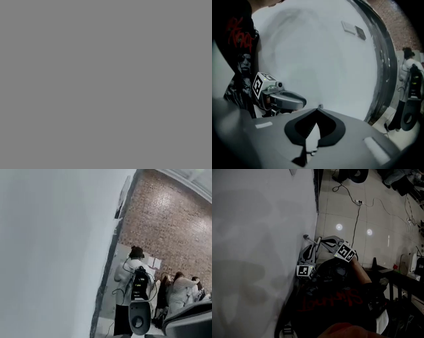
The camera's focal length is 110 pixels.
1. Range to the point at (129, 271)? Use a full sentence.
The camera sees the point at (129, 271) at a depth of 1.29 m.
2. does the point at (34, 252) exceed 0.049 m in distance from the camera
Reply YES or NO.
YES
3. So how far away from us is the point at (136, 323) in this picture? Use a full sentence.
Looking through the camera, the point at (136, 323) is about 1.10 m away.
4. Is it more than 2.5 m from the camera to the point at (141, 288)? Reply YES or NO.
NO
